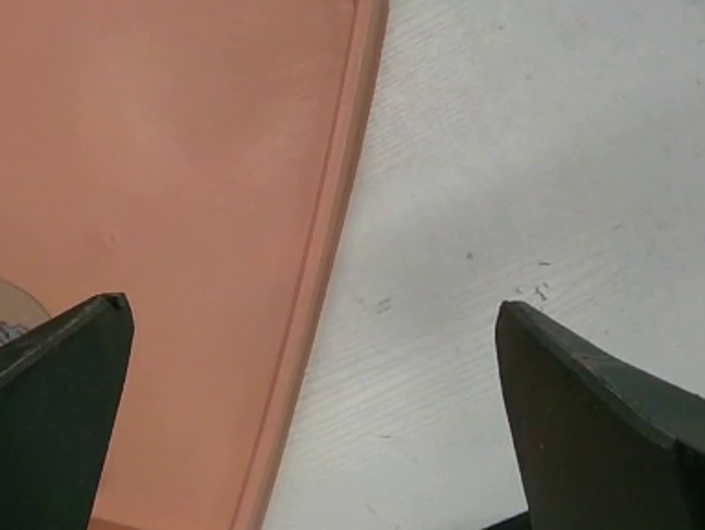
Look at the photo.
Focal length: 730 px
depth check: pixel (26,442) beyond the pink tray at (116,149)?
no

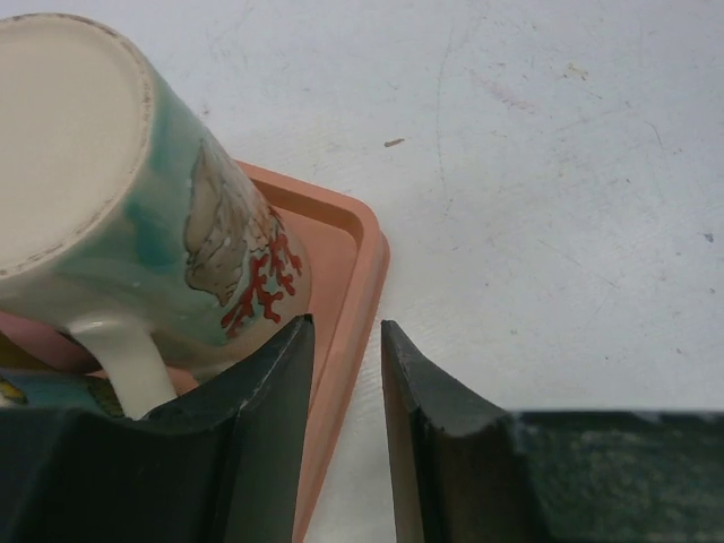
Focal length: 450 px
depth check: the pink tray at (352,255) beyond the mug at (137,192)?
yes

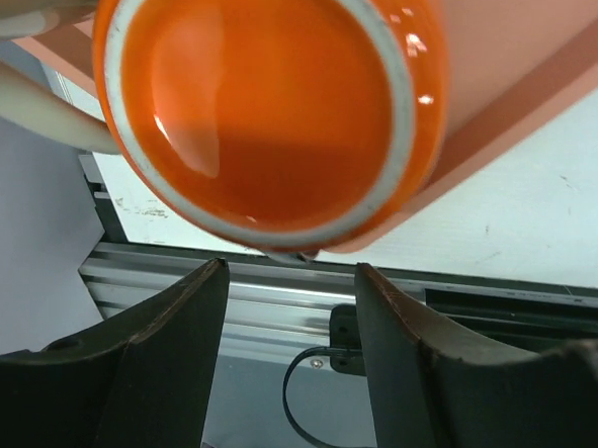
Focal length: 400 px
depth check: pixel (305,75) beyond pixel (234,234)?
no

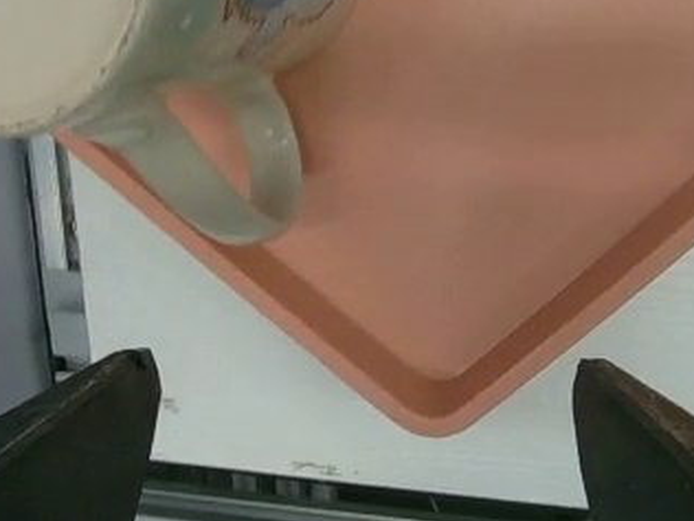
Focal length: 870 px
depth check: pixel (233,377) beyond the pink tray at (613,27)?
yes

